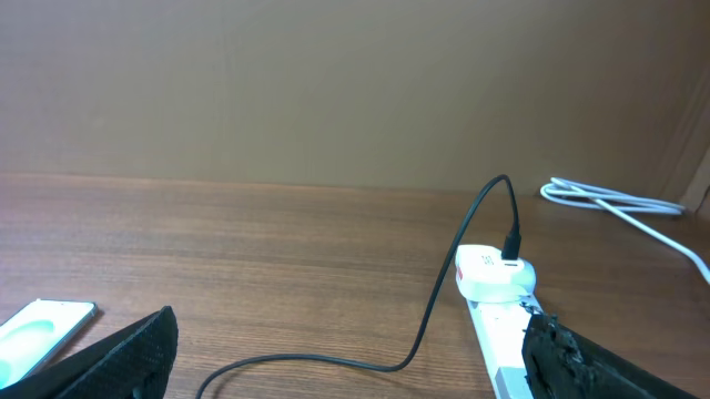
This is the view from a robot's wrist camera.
the phone located at (48, 321) left or right of hand: Left
the phone located at (48, 321) ahead of fingertips along the gripper's axis: 177 mm
